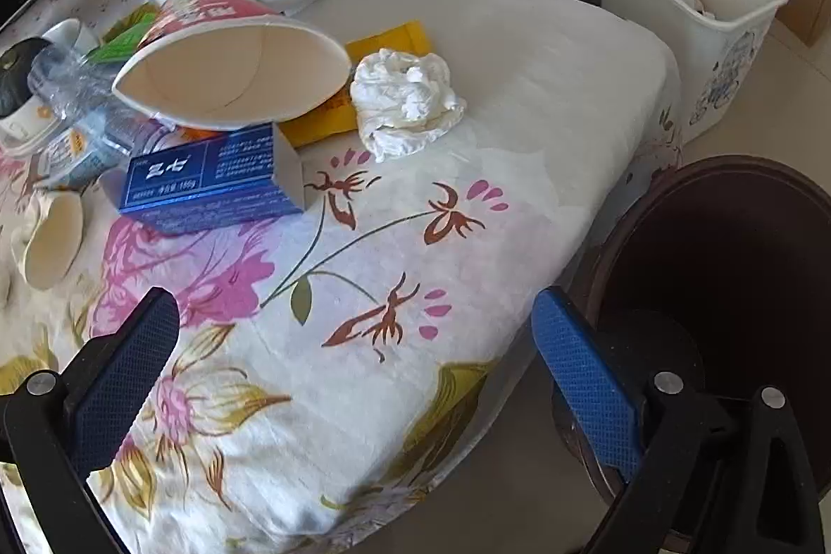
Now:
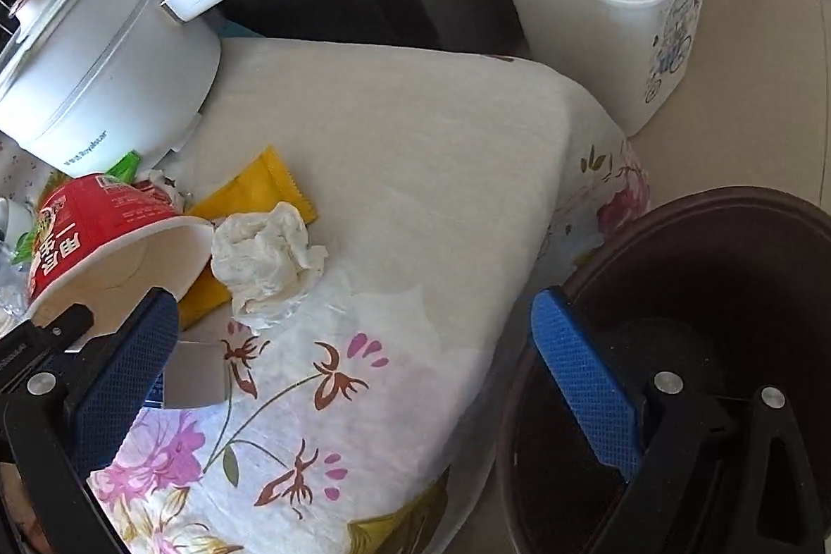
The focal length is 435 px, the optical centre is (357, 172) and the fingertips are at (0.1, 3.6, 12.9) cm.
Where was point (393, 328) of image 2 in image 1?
[515, 180]
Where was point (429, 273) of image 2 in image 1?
[552, 144]
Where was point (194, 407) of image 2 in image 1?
[267, 235]
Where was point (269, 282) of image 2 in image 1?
[423, 105]
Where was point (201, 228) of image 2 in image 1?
[341, 53]
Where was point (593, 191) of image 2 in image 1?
[658, 148]
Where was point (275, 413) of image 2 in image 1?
[374, 245]
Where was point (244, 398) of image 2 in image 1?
[337, 228]
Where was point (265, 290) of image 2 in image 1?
[413, 113]
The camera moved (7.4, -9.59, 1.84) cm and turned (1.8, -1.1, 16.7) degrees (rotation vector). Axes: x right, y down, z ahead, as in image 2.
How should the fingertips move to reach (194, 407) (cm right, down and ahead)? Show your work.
Same point in image 1: (267, 235)
Lens distortion: too large to triangulate
Depth ≈ 22.4 cm
Right of the camera ≈ -10.0 cm
Down from the camera ≈ 14.4 cm
From the fingertips = (right, down, depth) − fingertips = (-10.0, 14.4, 22.4) − (0.1, 3.6, 12.9) = (-10.1, 10.8, 9.5) cm
Would the fingertips close on that exact spot? no
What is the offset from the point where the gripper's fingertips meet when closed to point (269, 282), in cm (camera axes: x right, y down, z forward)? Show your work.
Same point in image 1: (423, 105)
Lens distortion: small
Without the rotation = (423, 105) rotated by (-1.8, 1.1, -16.7) degrees = (411, 101)
Disparity in y = 101 − 282 = -181 px
Pixels from centre = 101 − 172 = -71 px
Depth = (focal length × move down − pixels from centre × move ahead) / disparity = (435 × (-9.59) − (-71) × 1.84) / (-181) = (-4171.65 − (-130.64)) / (-181) = -4041.01 / (-181) = 22.3 cm
Right of the camera ≈ -4.7 cm
Down from the camera ≈ 5.9 cm
From the fingertips = (right, down, depth) − fingertips = (-4.7, 5.9, 22.3) − (0.1, 3.6, 12.9) = (-4.8, 2.3, 9.4) cm
Would the fingertips close on that exact spot? no
